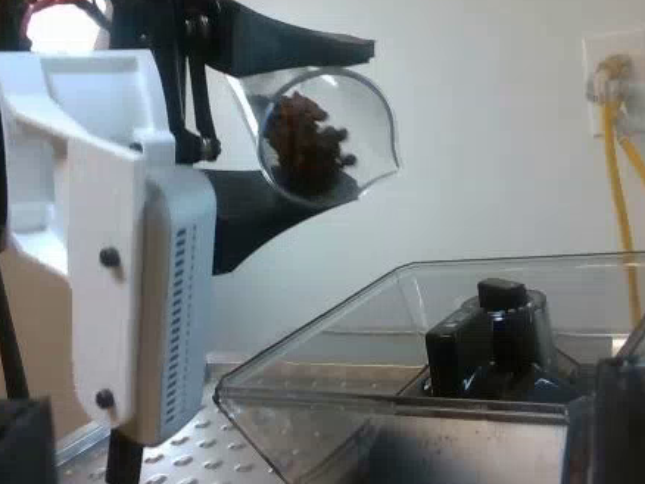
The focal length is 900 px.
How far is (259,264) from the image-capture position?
4.422 ft

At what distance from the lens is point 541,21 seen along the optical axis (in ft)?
3.460

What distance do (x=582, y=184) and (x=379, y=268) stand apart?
11.95 inches

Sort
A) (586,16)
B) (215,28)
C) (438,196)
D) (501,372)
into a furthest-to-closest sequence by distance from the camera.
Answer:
(438,196) > (586,16) > (501,372) > (215,28)

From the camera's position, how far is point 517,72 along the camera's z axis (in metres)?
1.081

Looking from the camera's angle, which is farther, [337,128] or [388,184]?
[388,184]

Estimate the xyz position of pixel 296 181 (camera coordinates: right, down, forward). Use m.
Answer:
(-0.010, -0.023, 0.336)

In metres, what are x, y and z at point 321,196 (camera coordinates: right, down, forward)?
(0.000, -0.017, 0.340)

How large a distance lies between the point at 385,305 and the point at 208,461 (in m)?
0.108

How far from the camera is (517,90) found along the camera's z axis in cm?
108.5

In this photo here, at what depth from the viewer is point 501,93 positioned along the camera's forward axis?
1.097m

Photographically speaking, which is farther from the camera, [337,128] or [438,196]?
[438,196]

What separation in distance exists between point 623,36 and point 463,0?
0.198 metres

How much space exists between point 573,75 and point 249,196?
0.800m

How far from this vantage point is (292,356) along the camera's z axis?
0.360 meters

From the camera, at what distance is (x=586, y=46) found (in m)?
1.032

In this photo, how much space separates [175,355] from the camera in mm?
257

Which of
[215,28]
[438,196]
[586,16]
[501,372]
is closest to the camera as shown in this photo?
[215,28]

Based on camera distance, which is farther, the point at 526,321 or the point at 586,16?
the point at 586,16

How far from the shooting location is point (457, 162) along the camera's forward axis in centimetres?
114.5

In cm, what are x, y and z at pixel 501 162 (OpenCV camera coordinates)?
(22.0, -9.8, 111.3)

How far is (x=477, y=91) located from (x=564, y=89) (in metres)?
0.107

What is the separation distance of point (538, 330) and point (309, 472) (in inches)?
4.07
